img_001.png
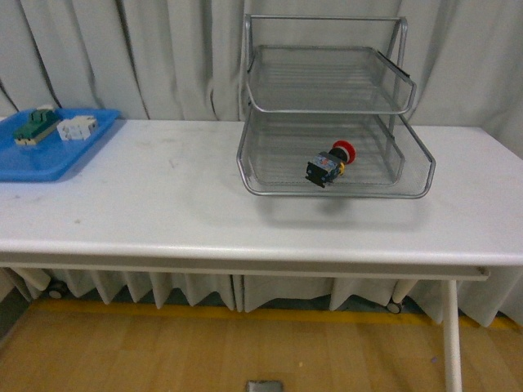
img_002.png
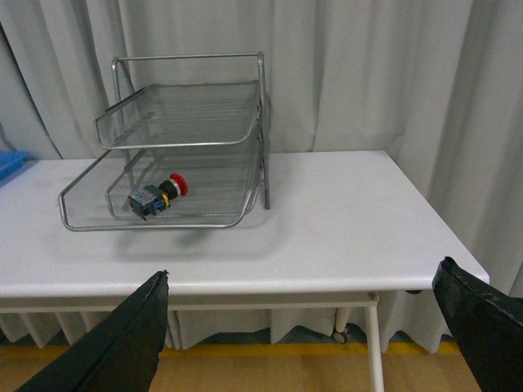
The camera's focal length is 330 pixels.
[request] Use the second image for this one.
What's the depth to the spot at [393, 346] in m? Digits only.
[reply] 1.127
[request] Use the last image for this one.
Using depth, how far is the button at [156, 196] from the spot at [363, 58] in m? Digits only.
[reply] 0.532
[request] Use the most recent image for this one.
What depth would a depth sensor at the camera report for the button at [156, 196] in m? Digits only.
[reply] 0.445
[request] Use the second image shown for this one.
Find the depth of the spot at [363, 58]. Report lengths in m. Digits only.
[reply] 0.695
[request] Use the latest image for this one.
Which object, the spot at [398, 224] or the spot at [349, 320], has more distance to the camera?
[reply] spot at [349, 320]
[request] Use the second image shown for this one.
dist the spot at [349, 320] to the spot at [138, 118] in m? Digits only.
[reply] 0.908
